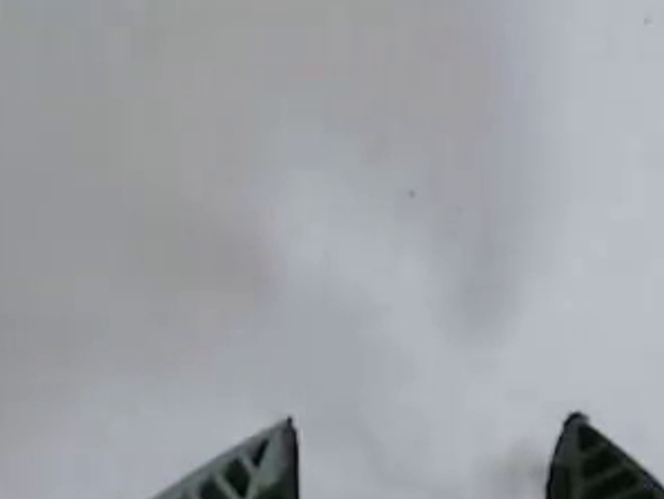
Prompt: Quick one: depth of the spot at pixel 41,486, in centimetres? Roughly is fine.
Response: 16 centimetres

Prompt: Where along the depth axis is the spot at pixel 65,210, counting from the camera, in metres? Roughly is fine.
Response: 0.15 metres

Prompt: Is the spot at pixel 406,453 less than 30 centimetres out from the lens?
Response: yes

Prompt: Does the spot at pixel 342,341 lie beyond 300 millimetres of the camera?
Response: no

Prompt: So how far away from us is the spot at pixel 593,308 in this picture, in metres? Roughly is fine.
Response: 0.15 metres

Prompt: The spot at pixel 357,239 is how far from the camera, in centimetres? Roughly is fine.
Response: 15 centimetres

